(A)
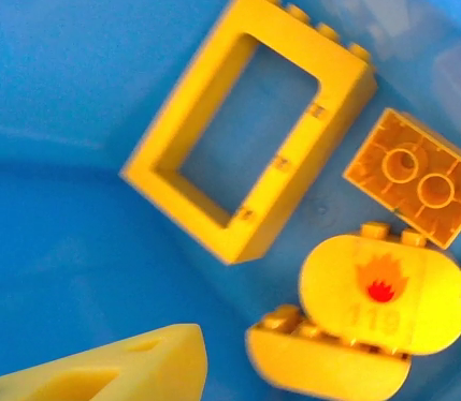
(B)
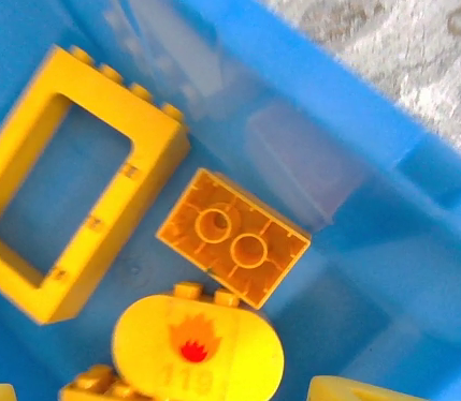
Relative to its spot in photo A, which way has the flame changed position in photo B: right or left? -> left
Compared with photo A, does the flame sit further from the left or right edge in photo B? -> right
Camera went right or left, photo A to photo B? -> right
